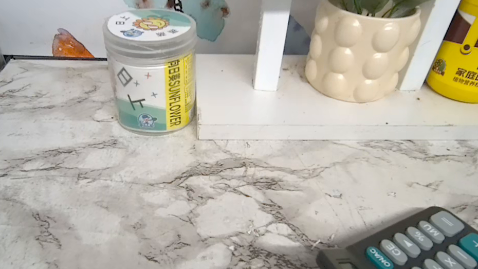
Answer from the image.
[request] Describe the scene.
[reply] A marbled grey and white surface holds a labelled jar with a lid on the left and part of a grey calculator at the bottom right. Behind them is a white shelf with a bumpy cream pot holding a green plant, next to a yellow container that is partly cut off.
[request] What depth does the camera see the labelled jar at (151, 73) at? [centimeters]
[reply] Somewhere near 29.5 cm.
[request] Width across the labelled jar at (151, 73), please. [centimeters]
[reply] roughly 7.5 cm
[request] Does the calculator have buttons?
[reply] Yes, it has grey and teal buttons.
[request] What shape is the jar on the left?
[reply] The jar is cylindrical.
